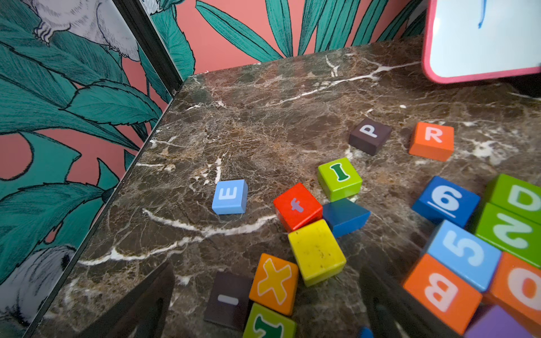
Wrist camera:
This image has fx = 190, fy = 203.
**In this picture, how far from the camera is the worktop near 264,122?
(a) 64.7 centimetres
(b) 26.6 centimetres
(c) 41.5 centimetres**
b

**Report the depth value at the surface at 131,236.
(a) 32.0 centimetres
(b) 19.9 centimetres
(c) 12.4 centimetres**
b

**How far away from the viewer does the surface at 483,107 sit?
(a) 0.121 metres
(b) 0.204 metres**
b

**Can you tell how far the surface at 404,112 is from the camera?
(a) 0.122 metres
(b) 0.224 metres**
b

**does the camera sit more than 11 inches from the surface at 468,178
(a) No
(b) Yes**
a

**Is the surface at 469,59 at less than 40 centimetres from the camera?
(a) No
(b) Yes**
b

